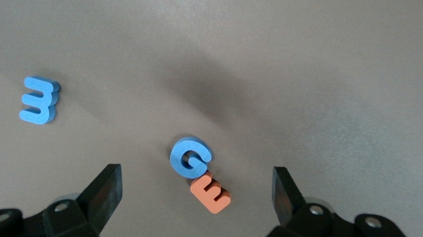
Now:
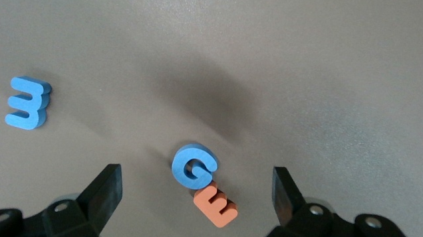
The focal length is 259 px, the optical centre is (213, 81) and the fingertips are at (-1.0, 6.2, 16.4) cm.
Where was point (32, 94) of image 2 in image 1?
[43, 92]
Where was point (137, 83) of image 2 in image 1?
[138, 82]
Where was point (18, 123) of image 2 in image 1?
[31, 118]
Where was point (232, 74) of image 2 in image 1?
[225, 72]
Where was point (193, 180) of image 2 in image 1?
[189, 170]
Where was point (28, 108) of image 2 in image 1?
[39, 105]
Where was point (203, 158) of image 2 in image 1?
[199, 149]
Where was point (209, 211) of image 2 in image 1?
[204, 198]
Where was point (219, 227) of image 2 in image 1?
[214, 213]
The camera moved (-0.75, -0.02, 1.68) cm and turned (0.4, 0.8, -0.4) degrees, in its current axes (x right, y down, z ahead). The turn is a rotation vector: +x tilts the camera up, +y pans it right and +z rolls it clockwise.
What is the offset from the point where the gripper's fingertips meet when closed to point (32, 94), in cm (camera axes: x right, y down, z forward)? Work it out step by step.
Same point in image 1: (43, 92)
Lens distortion: small
With the camera's turn undone = (43, 92) rotated by (-0.4, -0.8, 0.4) degrees = (38, 93)
Disparity in x = 38 - 32 = 6 px, too small to triangulate
Depth ≈ 18.2 cm
Right of the camera ≈ -12.9 cm
Down from the camera ≈ 0.9 cm
From the fingertips = (right, down, depth) - fingertips = (-12.9, 0.9, 18.2) - (-1.0, 6.2, 16.4) = (-11.9, -5.3, 1.8) cm
Between the fingers? no
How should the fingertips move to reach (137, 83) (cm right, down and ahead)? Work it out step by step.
Same point in image 1: (138, 82)
Lens distortion: small
With the camera's turn undone = (138, 82) rotated by (-0.4, -0.8, 0.4) degrees = (134, 83)
Disparity in x = 134 - 137 = -3 px, too small to triangulate
Depth ≈ 18.5 cm
Right of the camera = (x - centre x) * depth / focal length = (137 - 213) * 18.5 / 259 = -5.4 cm
Down from the camera = (y - centre y) * depth / focal length = (83 - 81) * 18.5 / 259 = 0.1 cm
From the fingertips = (right, down, depth) - fingertips = (-5.4, 0.1, 18.5) - (-1.0, 6.2, 16.4) = (-4.4, -6.1, 2.1) cm
Between the fingers? no
